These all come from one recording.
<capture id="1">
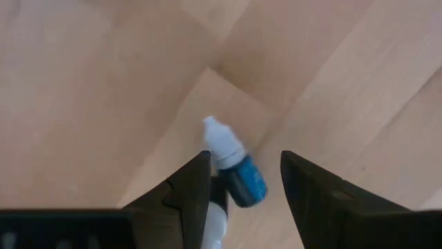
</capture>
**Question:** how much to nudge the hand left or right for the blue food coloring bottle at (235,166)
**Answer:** Seen from the wrist camera, the blue food coloring bottle at (235,166) is offset from the fingertips by 0.4 centimetres to the left.

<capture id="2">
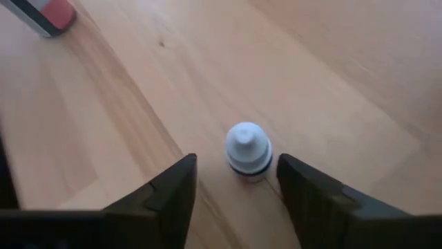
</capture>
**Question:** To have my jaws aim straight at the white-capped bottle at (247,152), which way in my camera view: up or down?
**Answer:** For pointing at the white-capped bottle at (247,152), the required shift in the wrist image is up.

